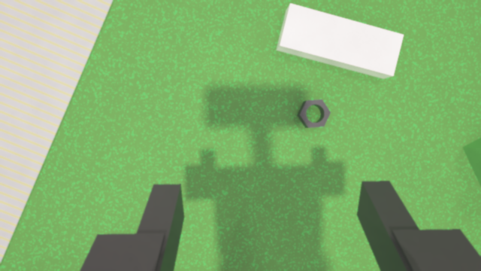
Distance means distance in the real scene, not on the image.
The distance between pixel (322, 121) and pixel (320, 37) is 5.8 cm.
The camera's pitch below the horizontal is 86°.
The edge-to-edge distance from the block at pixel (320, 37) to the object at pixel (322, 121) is 2.7 cm.
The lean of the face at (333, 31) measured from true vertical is 90°.
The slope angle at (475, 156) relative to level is 90°.
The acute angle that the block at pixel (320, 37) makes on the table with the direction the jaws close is 15°.
